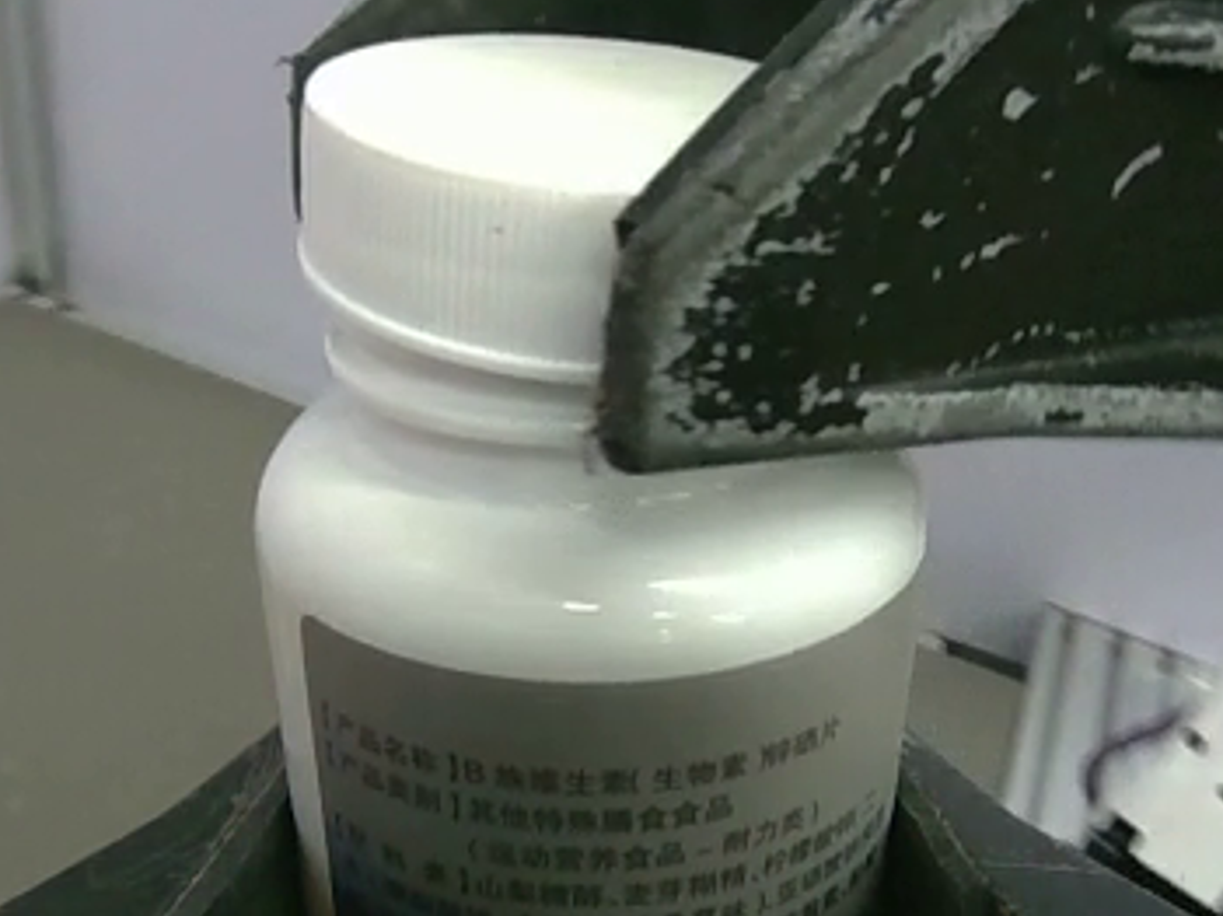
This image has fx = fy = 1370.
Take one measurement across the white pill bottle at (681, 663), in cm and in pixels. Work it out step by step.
Physical size ≈ 4.7 cm
Endpoints: (272, 622), (908, 686)
Size in the image = √((908 - 272)² + (686 - 622)²) = 639 px
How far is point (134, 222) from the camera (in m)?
0.932
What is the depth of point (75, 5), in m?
0.849
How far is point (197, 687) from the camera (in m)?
0.683
